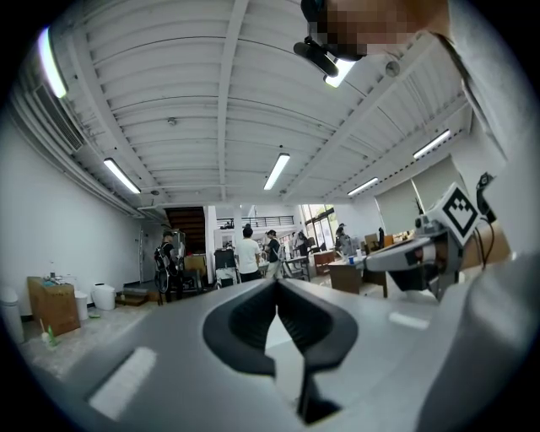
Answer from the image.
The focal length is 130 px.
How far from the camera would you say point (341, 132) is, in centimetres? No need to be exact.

Around 175 centimetres.

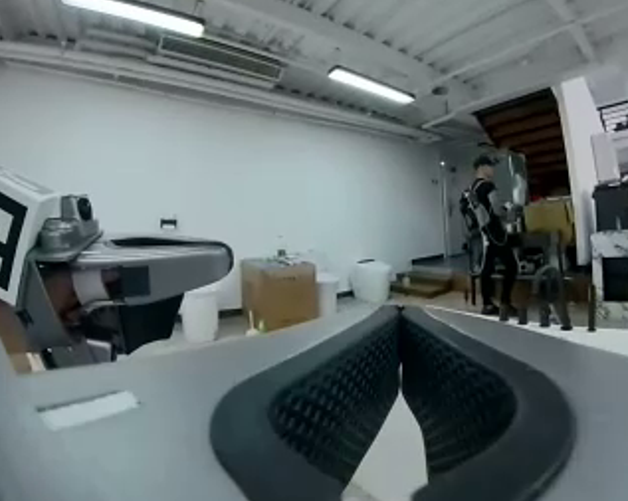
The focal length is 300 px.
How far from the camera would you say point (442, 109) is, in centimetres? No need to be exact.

Around 373 centimetres.

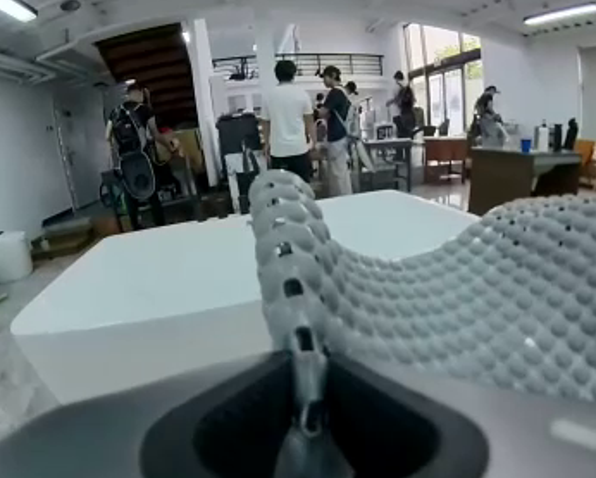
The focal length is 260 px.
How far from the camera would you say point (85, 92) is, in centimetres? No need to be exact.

Around 348 centimetres.

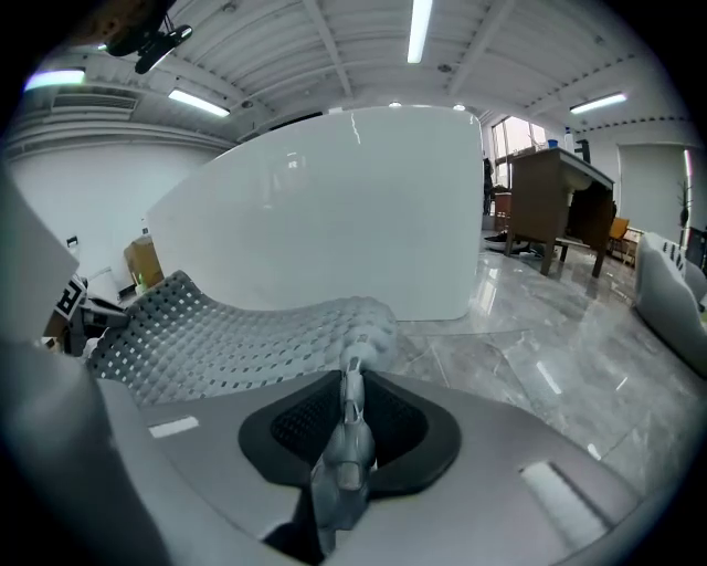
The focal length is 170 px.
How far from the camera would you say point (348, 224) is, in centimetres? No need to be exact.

Around 37 centimetres.

